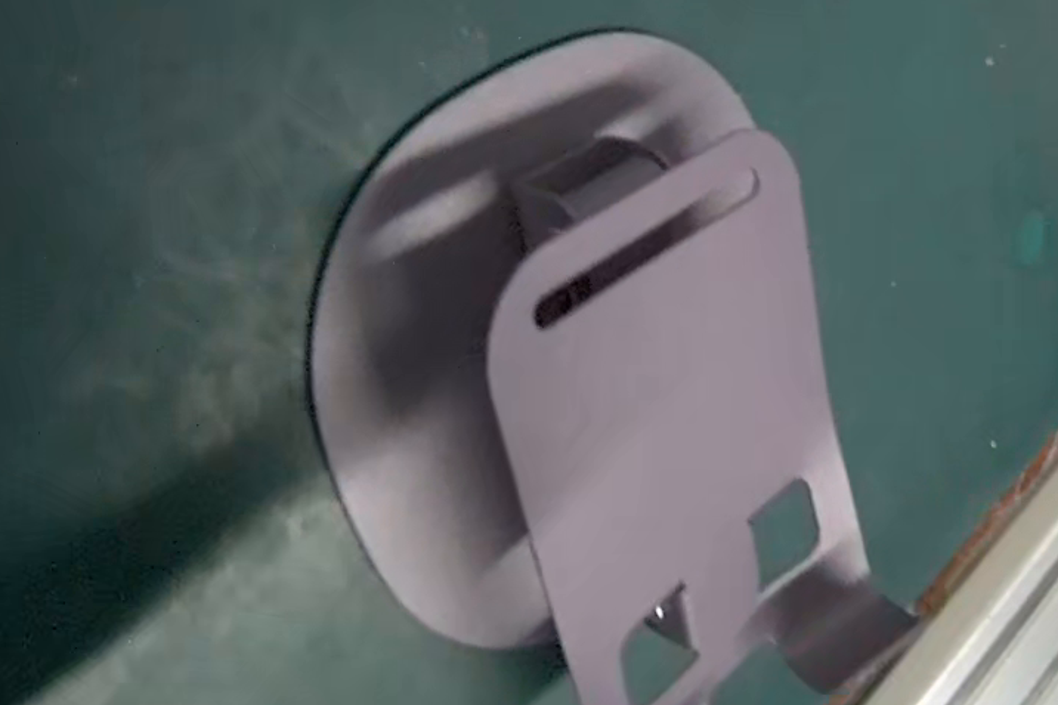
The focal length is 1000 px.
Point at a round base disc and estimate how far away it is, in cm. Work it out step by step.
Position in the image: (429, 246)
Edge pixels: (385, 579), (598, 34)
Apparent size = sqrt((598 - 385)**2 + (579 - 34)**2) = 585 px
Real size ~ 7.5 cm
Distance = focal length * real size / apparent size = 1000 * 7.5 / 585 = 12.8 cm
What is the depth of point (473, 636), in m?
0.14
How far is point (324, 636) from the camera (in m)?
0.13
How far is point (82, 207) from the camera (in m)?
0.10
